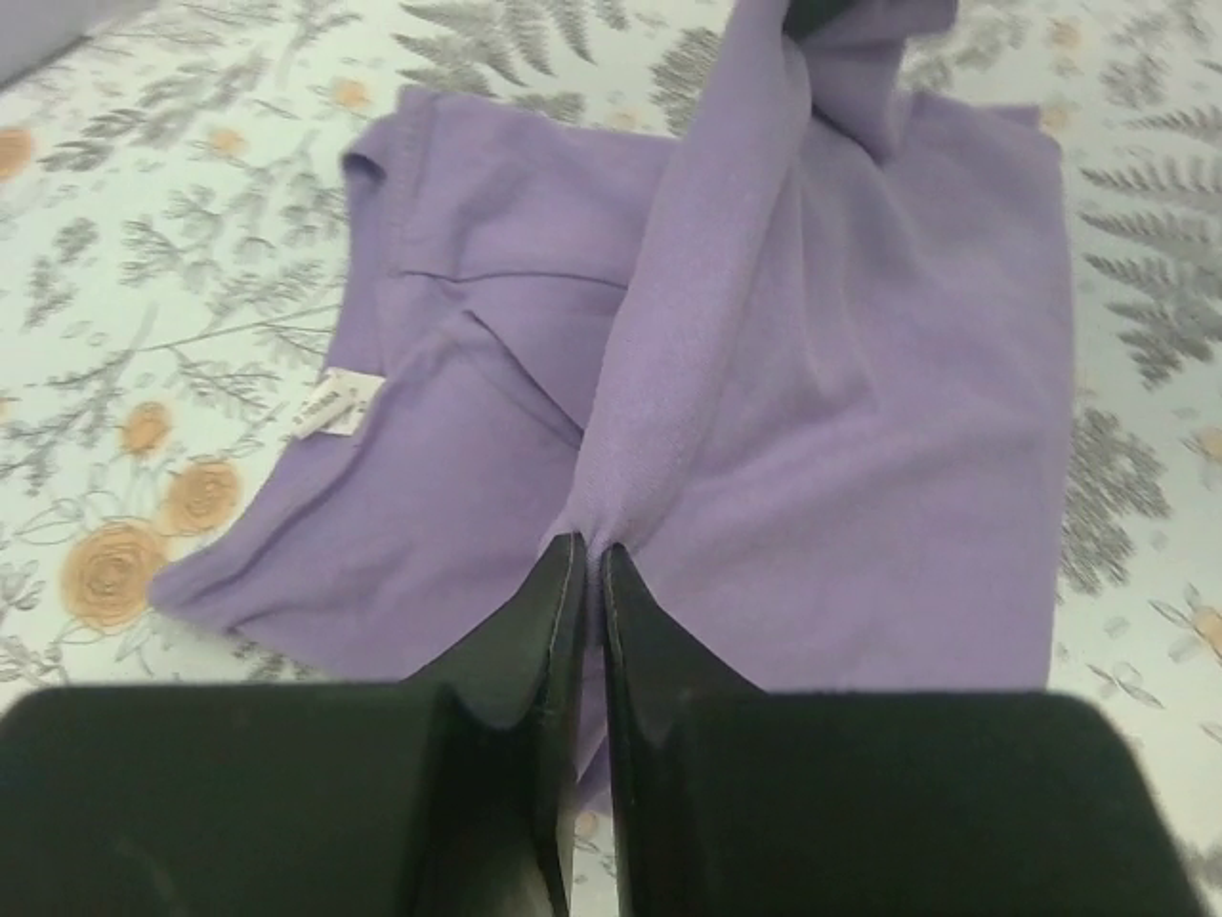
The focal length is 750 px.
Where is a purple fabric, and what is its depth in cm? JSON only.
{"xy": [821, 390], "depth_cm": 21.8}
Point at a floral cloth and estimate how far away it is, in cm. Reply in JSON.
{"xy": [172, 199], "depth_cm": 31.6}
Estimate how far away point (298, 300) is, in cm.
29.6
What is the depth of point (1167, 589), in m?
0.235
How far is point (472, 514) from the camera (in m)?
0.253
